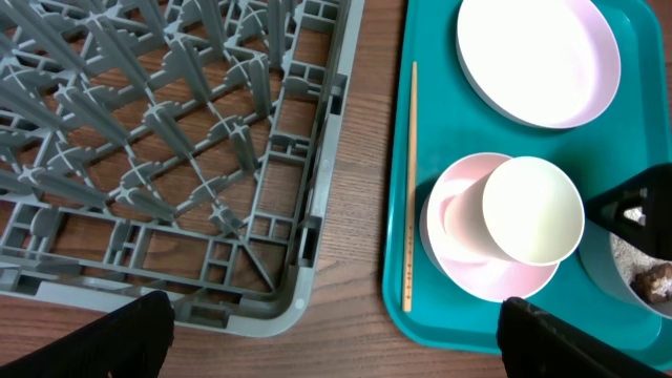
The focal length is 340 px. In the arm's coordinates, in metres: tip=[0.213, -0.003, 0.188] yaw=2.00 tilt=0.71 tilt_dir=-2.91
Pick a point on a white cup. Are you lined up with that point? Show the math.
White cup: pixel (515, 216)
Where the gripper would land if it went straight down: (306, 290)
Offset right in the image ~ 0.141 m
Offset up in the image ~ 0.048 m
Image right, in the arm's axes = (cos(yaw), sin(yaw)) = (cos(2.00), sin(2.00)) = (-0.416, 0.909)
Image up, in the arm's axes = (-sin(yaw), cos(yaw)) = (-0.909, -0.416)
Move = offset right * image right + offset up * image up = 0.141 * (-0.416, 0.909) + 0.048 * (-0.909, -0.416) = (-0.102, 0.108) m
Goal = tip + move = (0.213, -0.003) + (-0.102, 0.108) = (0.111, 0.105) m
Length of the move = sqrt((-0.102)**2 + 0.108**2) = 0.149 m
Lined up (within 0.02 m)? 0.149 >= 0.02, so no
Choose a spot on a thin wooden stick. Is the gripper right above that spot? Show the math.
Thin wooden stick: pixel (410, 234)
Where the gripper would land if it went straight down: (306, 290)
Offset right in the image ~ 0.099 m
Offset up in the image ~ 0.043 m
Image right, in the arm's axes = (cos(yaw), sin(yaw)) = (cos(2.00), sin(2.00)) = (-0.416, 0.909)
Image up, in the arm's axes = (-sin(yaw), cos(yaw)) = (-0.909, -0.416)
Move = offset right * image right + offset up * image up = 0.099 * (-0.416, 0.909) + 0.043 * (-0.909, -0.416) = (-0.080, 0.072) m
Goal = tip + move = (0.213, -0.003) + (-0.080, 0.072) = (0.133, 0.069) m
Length of the move = sqrt((-0.080)**2 + 0.072**2) = 0.108 m
Lined up (within 0.02 m)? 0.108 >= 0.02, so no
